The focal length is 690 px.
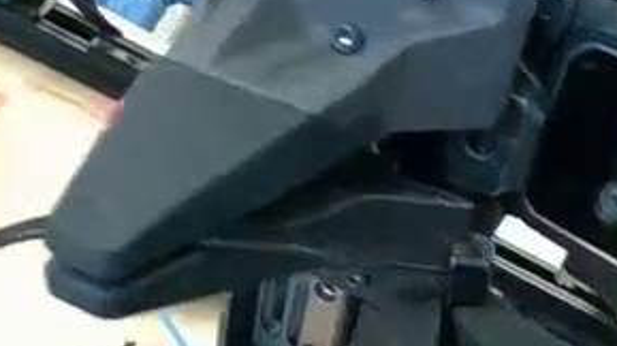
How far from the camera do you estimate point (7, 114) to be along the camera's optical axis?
0.39 meters

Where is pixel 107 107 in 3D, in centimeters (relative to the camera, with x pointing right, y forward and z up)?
(-12.8, 45.9, 4.2)

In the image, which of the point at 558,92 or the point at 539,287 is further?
the point at 539,287

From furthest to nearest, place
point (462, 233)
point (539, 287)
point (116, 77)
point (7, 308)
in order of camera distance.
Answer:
1. point (539, 287)
2. point (116, 77)
3. point (7, 308)
4. point (462, 233)

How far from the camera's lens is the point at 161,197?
0.09 meters

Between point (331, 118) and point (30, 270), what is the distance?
224 millimetres

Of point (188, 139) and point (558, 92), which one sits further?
point (558, 92)

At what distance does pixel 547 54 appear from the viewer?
0.14m

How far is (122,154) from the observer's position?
0.314 ft

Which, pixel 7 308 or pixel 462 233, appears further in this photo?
pixel 7 308

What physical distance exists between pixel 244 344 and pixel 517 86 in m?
0.11

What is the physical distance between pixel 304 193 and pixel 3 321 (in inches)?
7.25

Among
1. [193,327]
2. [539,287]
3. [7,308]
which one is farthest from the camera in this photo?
[539,287]

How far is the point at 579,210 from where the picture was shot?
147mm

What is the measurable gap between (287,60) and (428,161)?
0.04m

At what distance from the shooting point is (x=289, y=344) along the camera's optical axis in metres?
0.19

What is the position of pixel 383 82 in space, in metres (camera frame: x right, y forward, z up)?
(0.013, 0.114, 0.015)

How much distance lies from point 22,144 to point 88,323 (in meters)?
0.13

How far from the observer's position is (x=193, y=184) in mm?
93

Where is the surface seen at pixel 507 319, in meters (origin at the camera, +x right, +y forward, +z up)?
(0.025, 0.086, -0.019)

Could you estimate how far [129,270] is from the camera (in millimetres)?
88

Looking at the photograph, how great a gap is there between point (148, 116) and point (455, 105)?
53mm

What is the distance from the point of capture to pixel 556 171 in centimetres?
14.9
